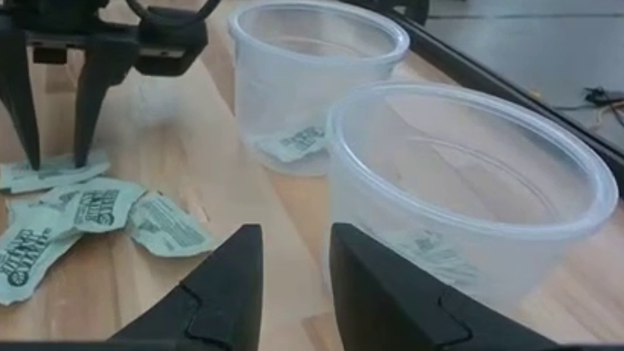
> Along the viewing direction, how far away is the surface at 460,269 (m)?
0.181
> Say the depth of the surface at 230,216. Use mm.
278
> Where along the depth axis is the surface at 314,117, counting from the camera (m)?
0.285
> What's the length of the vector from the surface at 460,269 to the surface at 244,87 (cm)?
16.9
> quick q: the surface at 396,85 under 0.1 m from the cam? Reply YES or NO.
NO.
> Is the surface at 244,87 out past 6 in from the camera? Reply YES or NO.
YES.
